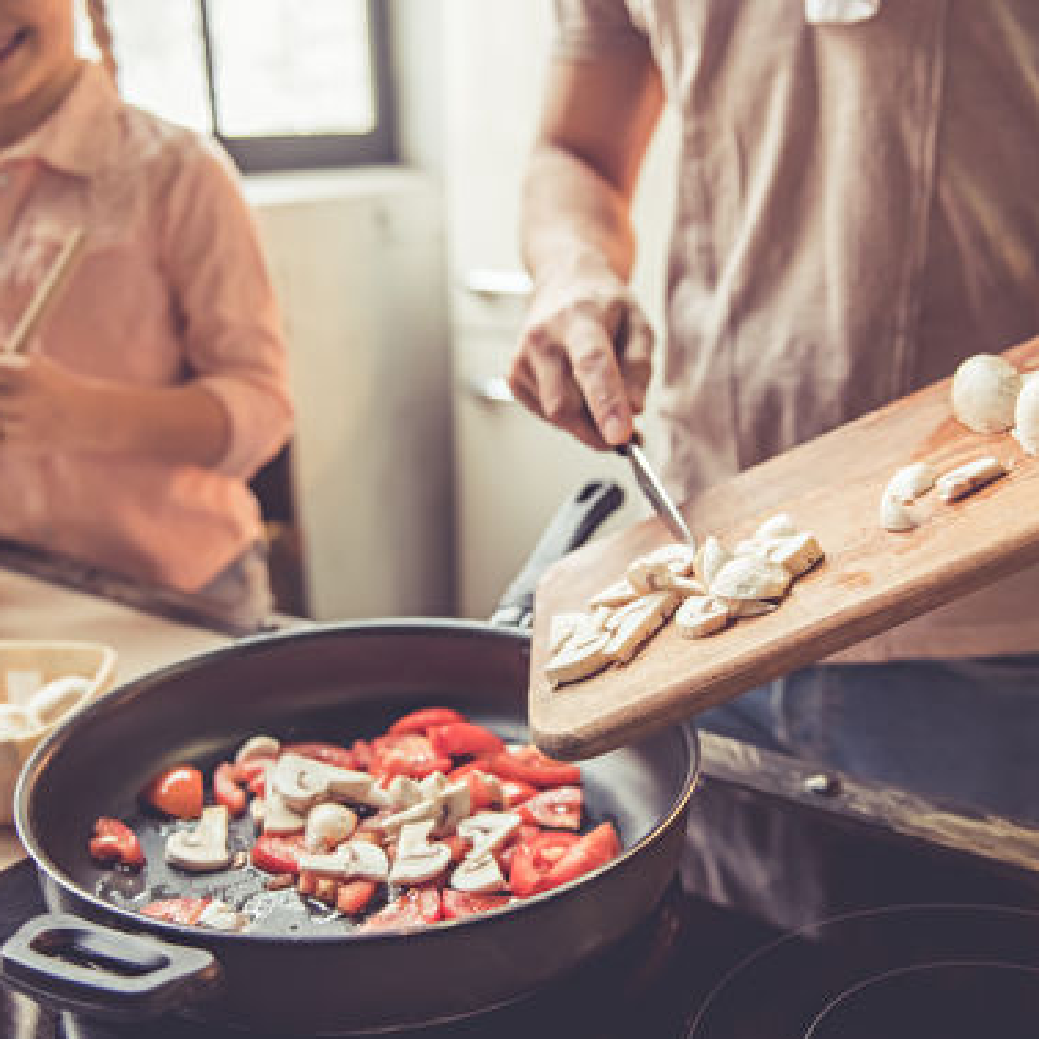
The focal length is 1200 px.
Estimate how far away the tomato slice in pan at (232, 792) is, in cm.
80.3
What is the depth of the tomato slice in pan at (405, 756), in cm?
83.2
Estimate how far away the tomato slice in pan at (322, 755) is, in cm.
85.0
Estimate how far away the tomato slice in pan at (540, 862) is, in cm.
71.0
